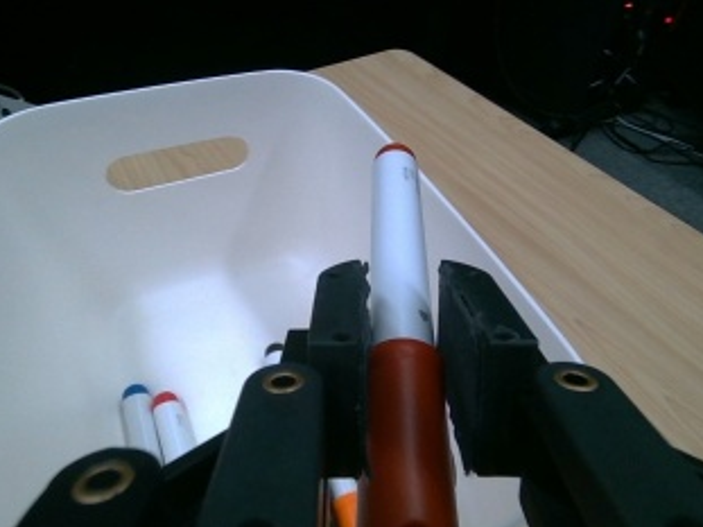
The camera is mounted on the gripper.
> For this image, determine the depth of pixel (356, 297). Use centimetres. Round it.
It's 9 cm away.
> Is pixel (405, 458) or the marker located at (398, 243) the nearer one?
Pixel (405, 458) sits closer.
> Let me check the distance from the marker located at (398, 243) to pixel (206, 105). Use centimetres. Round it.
Around 20 cm, point to point.
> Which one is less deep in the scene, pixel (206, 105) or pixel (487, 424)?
Pixel (487, 424) is closer to the camera.
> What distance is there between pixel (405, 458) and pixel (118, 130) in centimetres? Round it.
It's about 25 cm.
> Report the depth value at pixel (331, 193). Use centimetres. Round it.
32 cm.
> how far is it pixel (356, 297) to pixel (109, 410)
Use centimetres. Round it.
My estimate is 25 cm.
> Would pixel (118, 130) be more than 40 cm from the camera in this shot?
no
